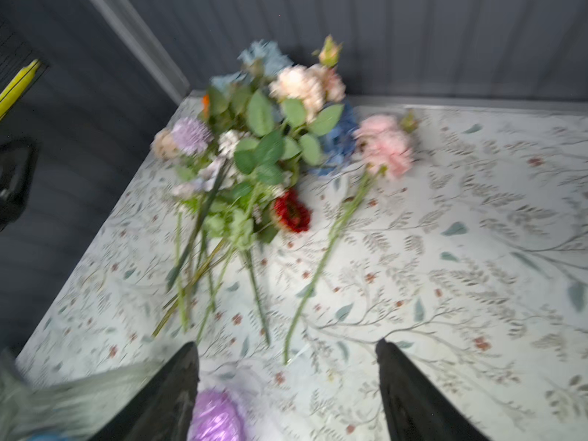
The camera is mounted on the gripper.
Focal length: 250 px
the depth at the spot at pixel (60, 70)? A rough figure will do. I'd say 51 centimetres.
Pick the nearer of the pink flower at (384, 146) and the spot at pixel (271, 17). The pink flower at (384, 146) sits closer.
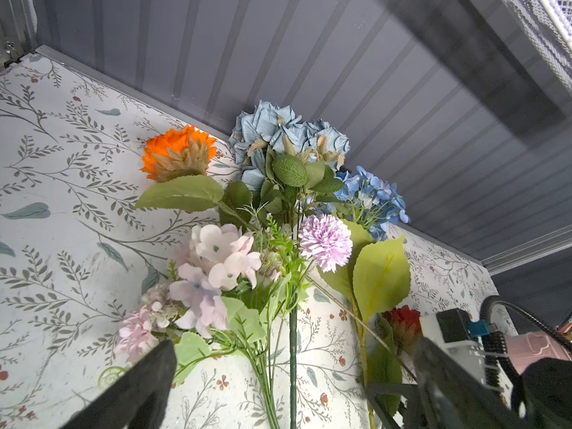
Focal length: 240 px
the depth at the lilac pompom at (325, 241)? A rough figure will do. I'd say 25 centimetres.
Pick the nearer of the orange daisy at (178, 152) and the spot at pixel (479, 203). The orange daisy at (178, 152) sits closer.
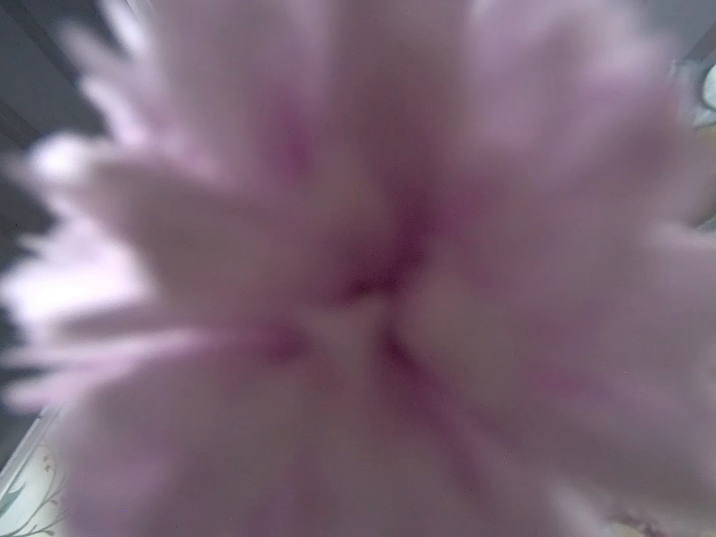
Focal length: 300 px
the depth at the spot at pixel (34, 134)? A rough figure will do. I'd say 23 centimetres.
